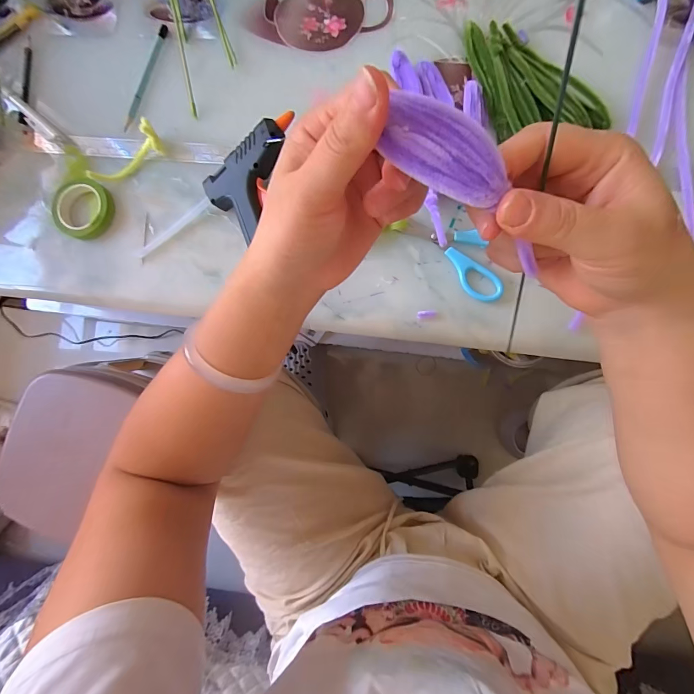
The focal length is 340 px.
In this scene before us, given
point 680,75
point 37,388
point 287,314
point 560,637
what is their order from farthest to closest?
1. point 37,388
2. point 560,637
3. point 680,75
4. point 287,314

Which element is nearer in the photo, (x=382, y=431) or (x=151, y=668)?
(x=151, y=668)

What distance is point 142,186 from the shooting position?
0.37m

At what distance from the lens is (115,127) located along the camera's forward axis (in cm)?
38.1

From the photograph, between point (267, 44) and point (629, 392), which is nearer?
point (629, 392)

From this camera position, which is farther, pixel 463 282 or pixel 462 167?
pixel 463 282

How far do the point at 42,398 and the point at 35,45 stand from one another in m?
0.47

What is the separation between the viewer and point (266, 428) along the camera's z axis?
351 mm

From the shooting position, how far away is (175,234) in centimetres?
36.6

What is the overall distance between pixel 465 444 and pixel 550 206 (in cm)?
71.9

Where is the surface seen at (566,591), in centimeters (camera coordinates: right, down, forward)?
(22.2, 24.6, 34.8)

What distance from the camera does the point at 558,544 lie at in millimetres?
347

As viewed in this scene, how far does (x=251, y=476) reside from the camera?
0.34 m

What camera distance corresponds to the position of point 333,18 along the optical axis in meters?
0.36

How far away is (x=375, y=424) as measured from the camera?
914mm

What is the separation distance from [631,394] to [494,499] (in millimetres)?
271

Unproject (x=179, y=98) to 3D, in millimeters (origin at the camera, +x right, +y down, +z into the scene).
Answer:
(-183, -272, 371)

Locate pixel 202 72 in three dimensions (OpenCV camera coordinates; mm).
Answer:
(-154, -294, 362)

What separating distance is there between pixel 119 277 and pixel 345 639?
1.316 feet

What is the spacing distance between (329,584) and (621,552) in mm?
295

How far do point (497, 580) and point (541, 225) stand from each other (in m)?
0.41

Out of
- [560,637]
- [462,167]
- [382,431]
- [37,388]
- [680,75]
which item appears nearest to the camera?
[462,167]

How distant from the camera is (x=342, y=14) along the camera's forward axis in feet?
1.19
